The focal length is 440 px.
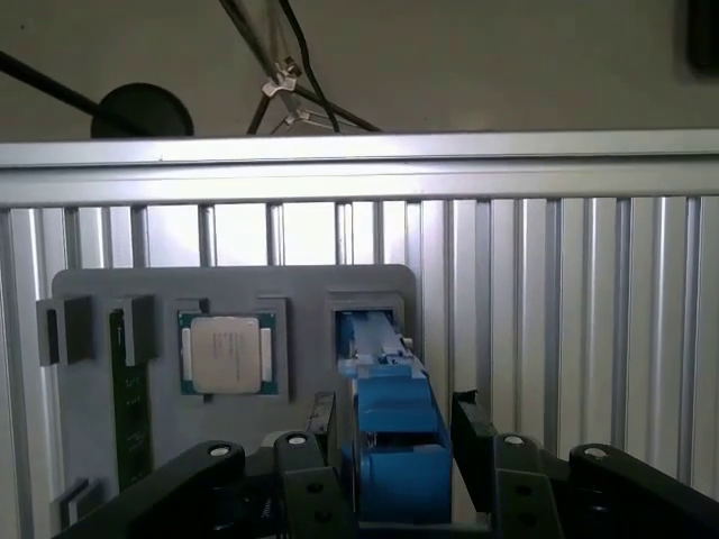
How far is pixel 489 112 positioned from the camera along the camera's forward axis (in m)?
1.050

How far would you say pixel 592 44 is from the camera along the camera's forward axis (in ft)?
3.412

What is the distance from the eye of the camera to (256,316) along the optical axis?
23.5cm

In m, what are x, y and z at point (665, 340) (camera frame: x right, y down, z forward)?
(0.178, 0.040, 0.255)

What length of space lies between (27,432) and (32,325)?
0.217 ft

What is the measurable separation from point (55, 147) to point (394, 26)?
96.9cm

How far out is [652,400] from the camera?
257 mm

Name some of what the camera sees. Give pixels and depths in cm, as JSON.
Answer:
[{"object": "green memory stick", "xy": [129, 404], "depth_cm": 23.5}, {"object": "blue-framed disk", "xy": [392, 438], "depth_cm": 11.3}]

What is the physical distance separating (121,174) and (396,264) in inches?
6.57

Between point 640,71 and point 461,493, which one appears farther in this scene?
point 640,71

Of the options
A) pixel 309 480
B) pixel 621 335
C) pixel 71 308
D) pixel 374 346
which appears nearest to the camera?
pixel 309 480

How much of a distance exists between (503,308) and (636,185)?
10.3 cm

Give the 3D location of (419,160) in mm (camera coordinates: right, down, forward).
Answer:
(33, -64, 250)

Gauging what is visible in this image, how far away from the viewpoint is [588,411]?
25.7 cm

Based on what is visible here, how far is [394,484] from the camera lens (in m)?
0.102

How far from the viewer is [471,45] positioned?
3.406 ft

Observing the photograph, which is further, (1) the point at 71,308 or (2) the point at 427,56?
(2) the point at 427,56

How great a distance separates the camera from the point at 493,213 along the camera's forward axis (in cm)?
25.2
